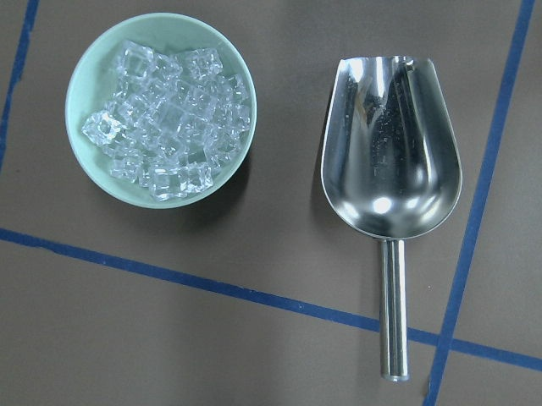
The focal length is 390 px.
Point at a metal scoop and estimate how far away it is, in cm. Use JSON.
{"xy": [391, 152], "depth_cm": 29.1}
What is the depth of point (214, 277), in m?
0.327
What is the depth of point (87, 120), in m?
0.287
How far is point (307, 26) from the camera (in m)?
0.320
